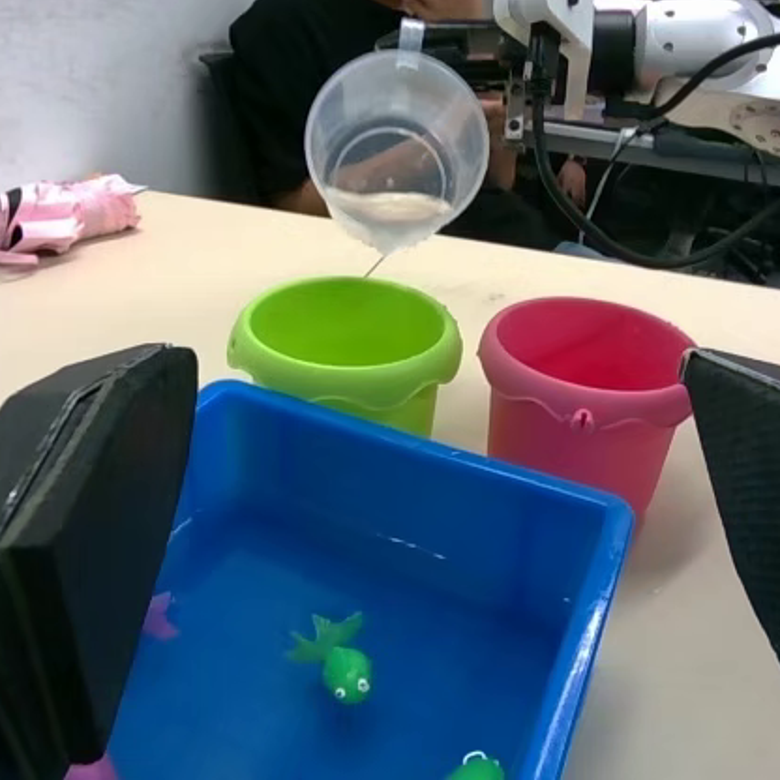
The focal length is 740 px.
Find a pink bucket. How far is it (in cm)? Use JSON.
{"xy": [591, 396], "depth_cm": 32.8}
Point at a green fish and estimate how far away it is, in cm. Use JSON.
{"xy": [344, 666], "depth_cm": 27.5}
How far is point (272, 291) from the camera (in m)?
0.406
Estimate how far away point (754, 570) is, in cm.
8.3
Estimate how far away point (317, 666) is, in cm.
29.0
